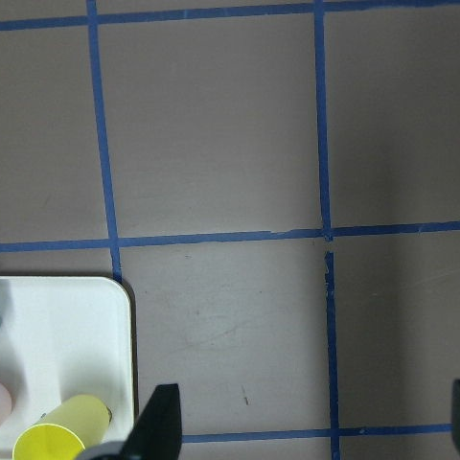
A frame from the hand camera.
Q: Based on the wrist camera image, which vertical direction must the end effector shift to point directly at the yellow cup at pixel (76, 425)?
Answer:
down
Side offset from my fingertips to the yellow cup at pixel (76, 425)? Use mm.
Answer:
222 millimetres left
